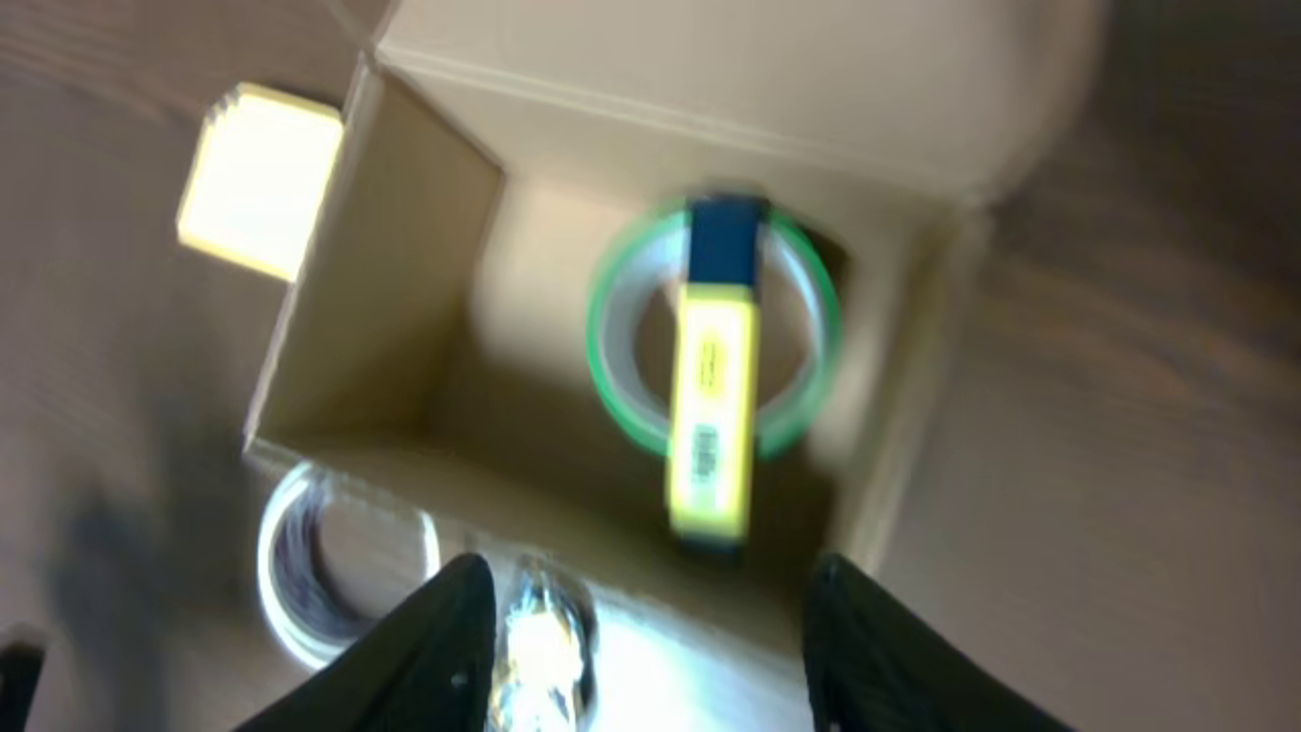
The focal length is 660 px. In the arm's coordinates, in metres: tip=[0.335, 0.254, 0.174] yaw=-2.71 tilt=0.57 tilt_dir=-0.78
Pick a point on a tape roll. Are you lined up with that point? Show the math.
Tape roll: pixel (647, 263)
Spot straight below the gripper: (727, 510)
Offset right in the image ≈ -0.030 m
Offset up in the image ≈ 0.084 m
Image right, in the arm's axes = (cos(yaw), sin(yaw)) = (cos(-2.71), sin(-2.71)) = (-0.908, -0.418)
Image up, in the arm's axes = (-sin(yaw), cos(yaw)) = (0.418, -0.908)
Move = offset right · image right + offset up · image up = -0.030 · (-0.908, -0.418) + 0.084 · (0.418, -0.908) = (0.062, -0.064) m
Goal = tip + move = (0.335, 0.254) + (0.062, -0.064) = (0.397, 0.190) m
Length of the move = √(0.062² + (-0.064)²) = 0.089 m
Lined up (within 0.02 m)? 0.089 ≥ 0.02, so no
